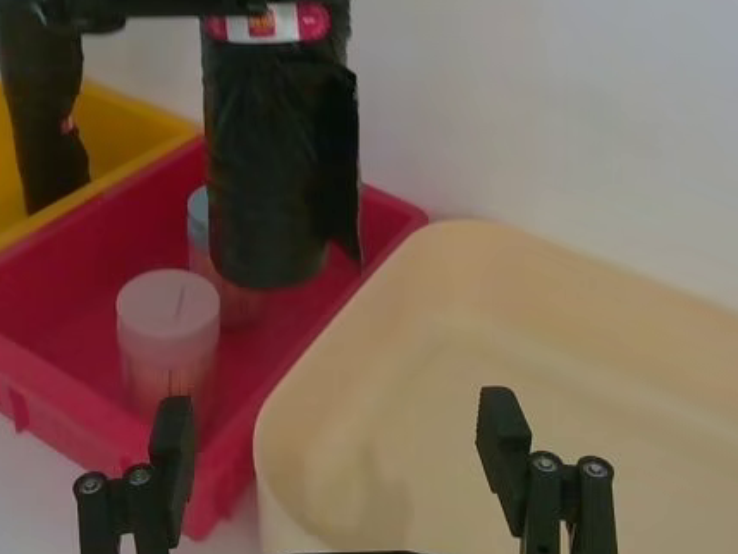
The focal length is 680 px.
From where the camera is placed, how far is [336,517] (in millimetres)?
341

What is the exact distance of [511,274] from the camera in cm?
43.7

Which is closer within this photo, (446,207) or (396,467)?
(396,467)

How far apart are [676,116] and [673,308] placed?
4.40 inches

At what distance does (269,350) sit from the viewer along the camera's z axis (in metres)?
0.419

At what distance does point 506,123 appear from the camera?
0.403 meters

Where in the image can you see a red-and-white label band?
(267, 24)

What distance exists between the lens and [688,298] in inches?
15.79

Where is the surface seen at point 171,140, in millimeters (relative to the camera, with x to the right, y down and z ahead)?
(-140, -97, 467)

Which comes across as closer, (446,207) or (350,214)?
(350,214)

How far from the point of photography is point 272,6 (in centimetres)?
17.9

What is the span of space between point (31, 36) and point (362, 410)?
0.979 ft

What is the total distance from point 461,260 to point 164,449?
31.1 centimetres

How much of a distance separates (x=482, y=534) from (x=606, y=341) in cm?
15.1

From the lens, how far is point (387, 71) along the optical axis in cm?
41.7

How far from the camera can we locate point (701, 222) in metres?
0.385

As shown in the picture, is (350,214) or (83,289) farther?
(83,289)

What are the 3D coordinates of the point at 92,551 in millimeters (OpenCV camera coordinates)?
(-53, 53, 126)
